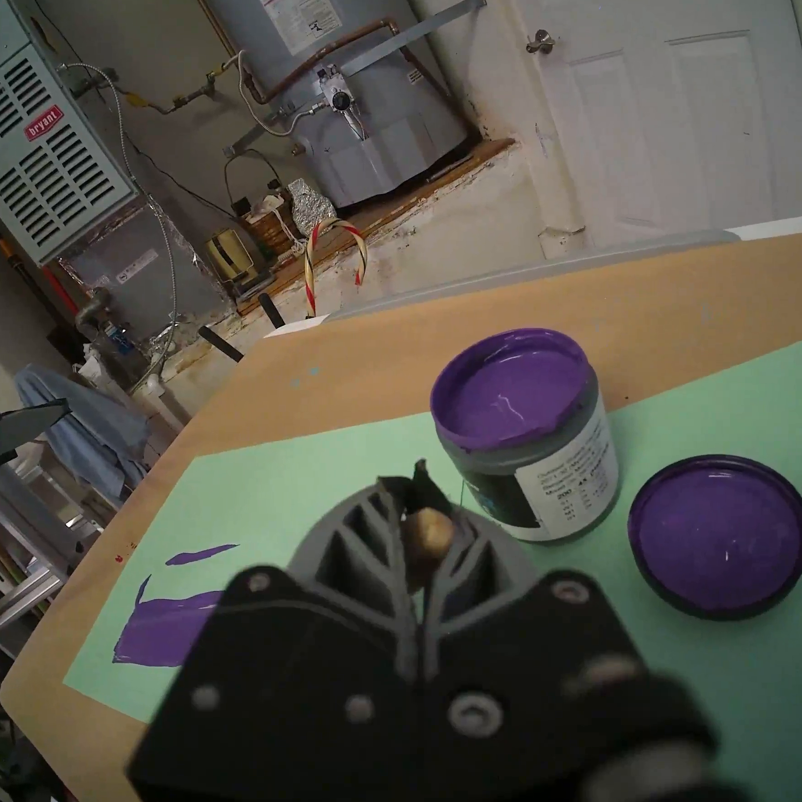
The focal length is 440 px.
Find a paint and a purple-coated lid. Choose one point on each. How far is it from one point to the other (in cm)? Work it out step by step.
Paint: pixel (520, 415), depth ≈ 18.1 cm
Purple-coated lid: pixel (718, 528), depth ≈ 16.7 cm
Gap in the image plane ≈ 9.4 cm
Depth gap = 18.1 - 16.7 = 1.4 cm
Distance = sqrt(gap in the image plane^2 + depth gap^2) = sqrt(9.4^2 + 1.4^2) = 9.5 cm
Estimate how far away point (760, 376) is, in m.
0.213
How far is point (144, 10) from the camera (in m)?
1.446
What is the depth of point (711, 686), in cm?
13.0
